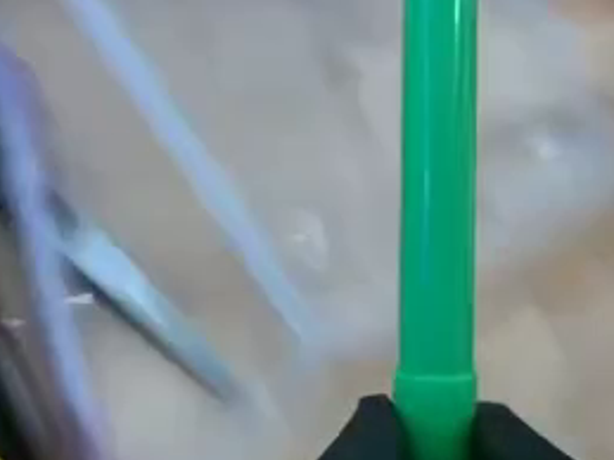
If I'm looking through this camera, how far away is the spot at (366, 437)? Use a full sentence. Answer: The range from the camera to the spot at (366, 437) is 90 millimetres.
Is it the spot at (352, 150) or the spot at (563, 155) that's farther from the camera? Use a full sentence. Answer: Comparing how far the spot at (352, 150) and the spot at (563, 155) are from the camera, the farther is the spot at (563, 155).
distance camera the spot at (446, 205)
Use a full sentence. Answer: The camera sees the spot at (446, 205) at a depth of 95 millimetres.
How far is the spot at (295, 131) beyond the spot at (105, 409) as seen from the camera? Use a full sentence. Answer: Seen from the camera, the spot at (295, 131) lies further off than the spot at (105, 409) by about 81 millimetres.
